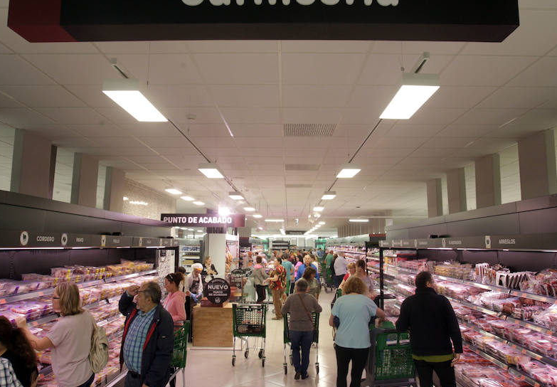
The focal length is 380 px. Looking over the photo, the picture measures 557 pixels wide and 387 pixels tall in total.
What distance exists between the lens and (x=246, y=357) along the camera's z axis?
6952mm

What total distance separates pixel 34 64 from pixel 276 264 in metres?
8.15

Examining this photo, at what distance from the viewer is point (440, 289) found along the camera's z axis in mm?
6062

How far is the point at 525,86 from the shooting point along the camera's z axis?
5.09m

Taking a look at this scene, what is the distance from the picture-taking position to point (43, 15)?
6.28 ft

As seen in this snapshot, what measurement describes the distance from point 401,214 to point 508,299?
20.6 meters

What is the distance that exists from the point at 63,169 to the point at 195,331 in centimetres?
649

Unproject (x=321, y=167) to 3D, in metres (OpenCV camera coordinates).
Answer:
(1.20, -0.72, 10.51)

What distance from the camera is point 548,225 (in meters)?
5.26

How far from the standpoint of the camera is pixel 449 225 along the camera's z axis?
25.5ft

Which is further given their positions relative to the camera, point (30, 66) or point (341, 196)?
point (341, 196)

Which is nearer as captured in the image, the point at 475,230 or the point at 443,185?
the point at 475,230

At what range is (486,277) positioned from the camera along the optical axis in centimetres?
508

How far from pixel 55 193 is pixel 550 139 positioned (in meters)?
16.0

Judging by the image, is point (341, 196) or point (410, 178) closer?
point (410, 178)

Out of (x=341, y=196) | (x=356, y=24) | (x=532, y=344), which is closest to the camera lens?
(x=356, y=24)

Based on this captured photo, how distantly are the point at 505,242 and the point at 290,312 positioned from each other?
131 inches

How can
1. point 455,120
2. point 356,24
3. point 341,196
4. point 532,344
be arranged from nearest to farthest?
point 356,24 → point 532,344 → point 455,120 → point 341,196

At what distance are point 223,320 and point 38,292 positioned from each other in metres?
4.05

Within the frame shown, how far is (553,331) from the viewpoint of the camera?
3.57 meters

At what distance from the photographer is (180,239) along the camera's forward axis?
13466 millimetres

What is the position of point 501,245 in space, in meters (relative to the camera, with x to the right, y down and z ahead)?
(2.31, 0.53, 3.91)

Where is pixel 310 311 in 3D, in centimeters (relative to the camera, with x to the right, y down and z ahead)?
(50, 185, 600)
